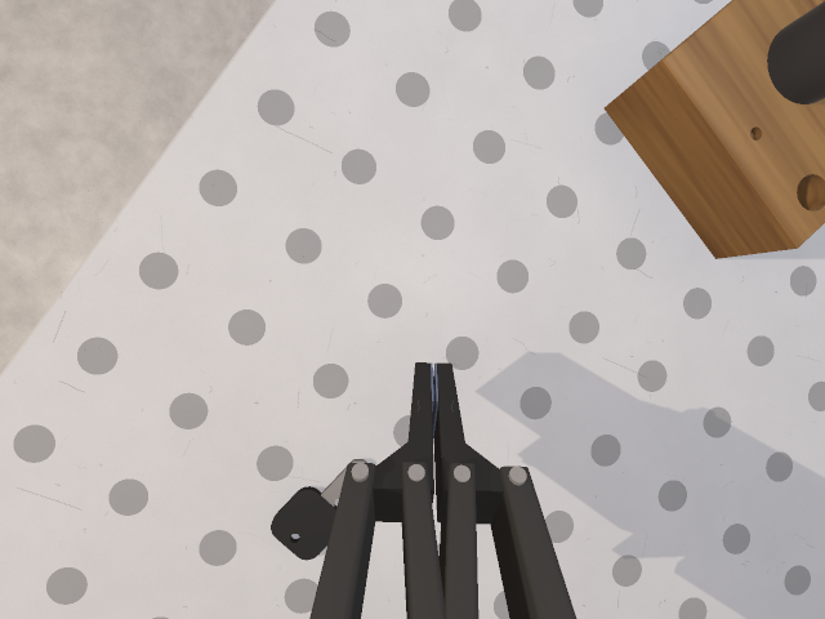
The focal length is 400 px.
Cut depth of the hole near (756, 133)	3 mm
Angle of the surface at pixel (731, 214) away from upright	0°
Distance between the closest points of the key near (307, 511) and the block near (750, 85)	183 mm
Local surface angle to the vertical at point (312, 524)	90°
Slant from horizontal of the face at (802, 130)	0°
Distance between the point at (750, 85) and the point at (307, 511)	239 mm
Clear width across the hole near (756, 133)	5 mm
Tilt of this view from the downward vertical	7°
